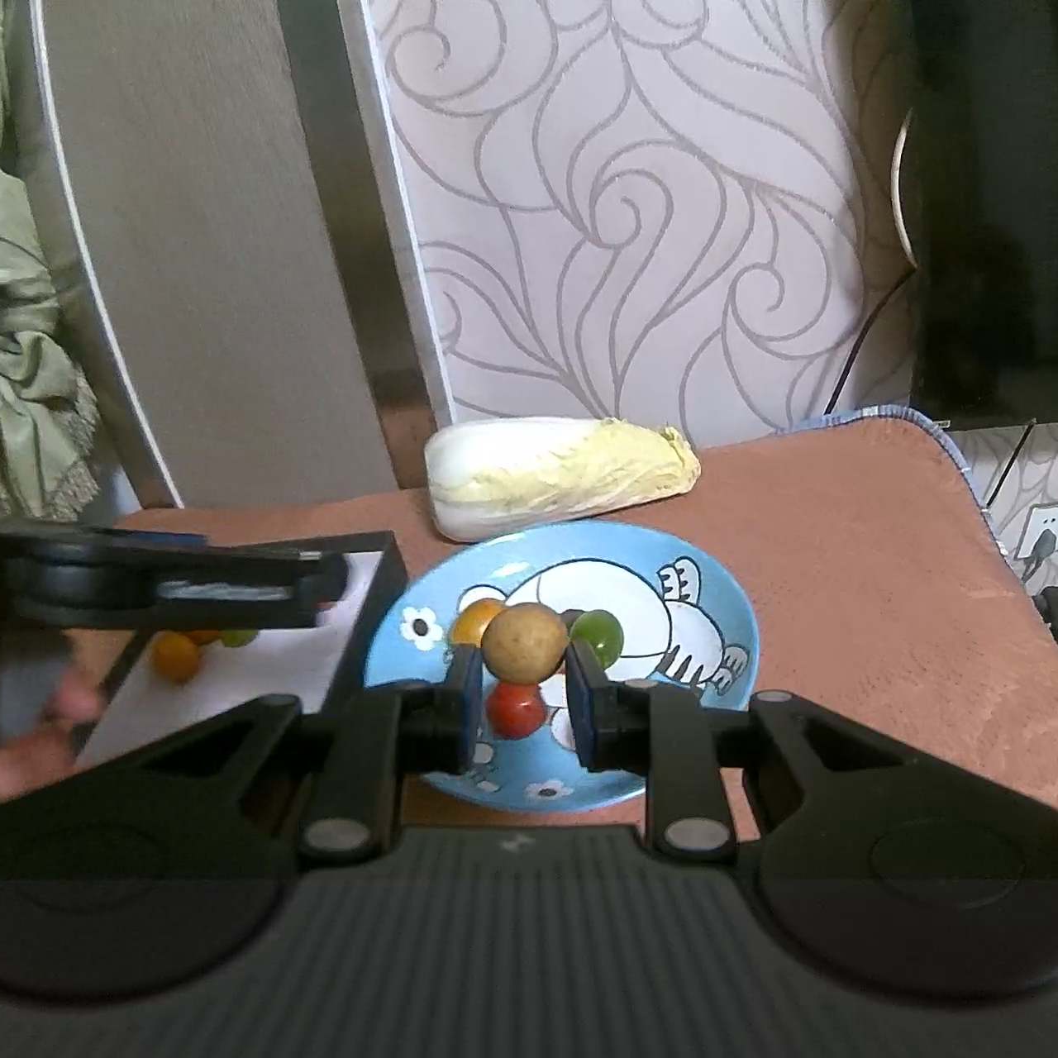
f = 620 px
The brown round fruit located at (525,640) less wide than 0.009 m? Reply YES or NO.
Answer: NO
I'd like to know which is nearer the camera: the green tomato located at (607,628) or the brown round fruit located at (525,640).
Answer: brown round fruit
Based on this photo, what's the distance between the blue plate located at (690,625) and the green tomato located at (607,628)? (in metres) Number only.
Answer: 0.050
